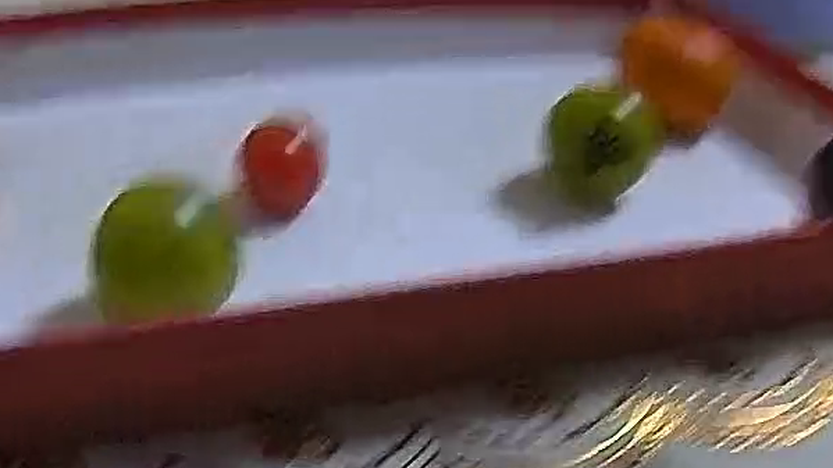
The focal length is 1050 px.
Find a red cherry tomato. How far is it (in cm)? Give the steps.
Position in the image: (281, 156)
Edge pixels: (281, 117), (281, 220)
Apparent span = 220 − 117 = 103 px
Real span ≈ 2.9 cm
Depth = focal length × real span ÷ apparent span = 1050 × 2.9 ÷ 103 = 29.6 cm
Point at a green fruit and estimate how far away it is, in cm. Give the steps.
Position in the image: (164, 245)
Edge pixels: (92, 255), (236, 240)
Apparent span = √((236 − 92)² + (255 − 240)²) = 145 px
Real span ≈ 3.3 cm
Depth = focal length × real span ÷ apparent span = 1050 × 3.3 ÷ 145 = 23.9 cm
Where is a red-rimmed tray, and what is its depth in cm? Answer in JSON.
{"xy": [335, 307], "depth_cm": 20.2}
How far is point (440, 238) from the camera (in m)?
0.28
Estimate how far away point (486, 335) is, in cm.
22.0
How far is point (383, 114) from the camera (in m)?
0.35
